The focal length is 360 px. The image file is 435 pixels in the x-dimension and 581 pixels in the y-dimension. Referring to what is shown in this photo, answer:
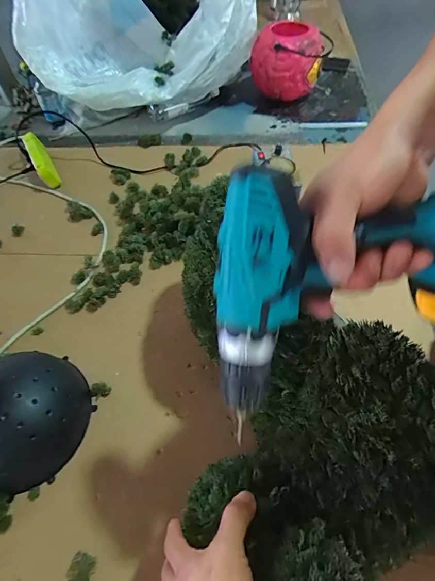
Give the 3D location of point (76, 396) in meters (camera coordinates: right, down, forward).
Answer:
(-0.212, 0.159, 0.549)

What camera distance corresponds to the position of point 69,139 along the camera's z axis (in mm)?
1053

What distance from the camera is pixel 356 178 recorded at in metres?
0.25

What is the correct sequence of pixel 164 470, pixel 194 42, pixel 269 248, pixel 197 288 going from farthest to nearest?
pixel 194 42, pixel 164 470, pixel 197 288, pixel 269 248

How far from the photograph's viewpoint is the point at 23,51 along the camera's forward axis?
2.802 ft

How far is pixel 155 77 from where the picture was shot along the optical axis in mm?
931

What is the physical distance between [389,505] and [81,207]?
0.80m

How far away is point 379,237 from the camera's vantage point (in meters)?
0.26

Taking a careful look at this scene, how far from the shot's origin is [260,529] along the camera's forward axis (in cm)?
33.9

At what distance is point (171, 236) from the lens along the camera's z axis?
749 mm

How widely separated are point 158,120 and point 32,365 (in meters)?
0.80

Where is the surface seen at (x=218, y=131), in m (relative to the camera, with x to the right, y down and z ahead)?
(0.004, -0.457, 1.048)

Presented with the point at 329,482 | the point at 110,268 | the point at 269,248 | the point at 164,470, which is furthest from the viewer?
the point at 110,268

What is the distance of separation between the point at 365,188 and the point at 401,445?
230mm

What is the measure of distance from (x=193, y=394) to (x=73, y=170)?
68.8 centimetres

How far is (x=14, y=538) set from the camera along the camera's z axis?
18.90 inches

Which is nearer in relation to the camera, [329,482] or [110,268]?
[329,482]

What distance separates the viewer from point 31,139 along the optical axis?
0.94 m

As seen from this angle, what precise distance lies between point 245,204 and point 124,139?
90.1 cm

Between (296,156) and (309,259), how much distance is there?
2.413 feet

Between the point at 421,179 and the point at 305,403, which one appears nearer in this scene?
the point at 421,179

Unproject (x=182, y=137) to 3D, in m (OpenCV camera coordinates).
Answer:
(-0.096, -0.423, 1.011)

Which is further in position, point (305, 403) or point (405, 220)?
point (305, 403)
